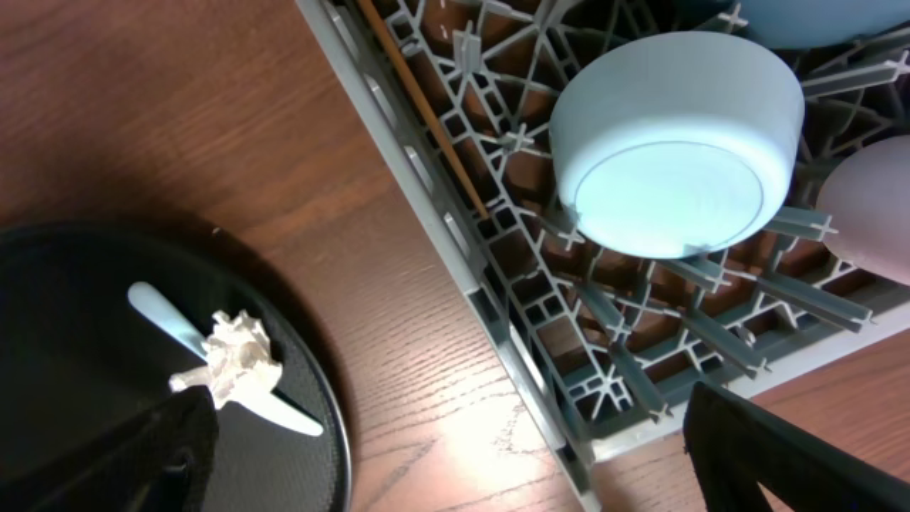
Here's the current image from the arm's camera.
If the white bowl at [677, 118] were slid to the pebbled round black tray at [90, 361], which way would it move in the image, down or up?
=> down
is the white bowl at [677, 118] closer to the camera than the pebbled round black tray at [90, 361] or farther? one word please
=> closer
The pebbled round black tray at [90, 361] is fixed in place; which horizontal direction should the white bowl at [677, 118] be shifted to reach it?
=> left
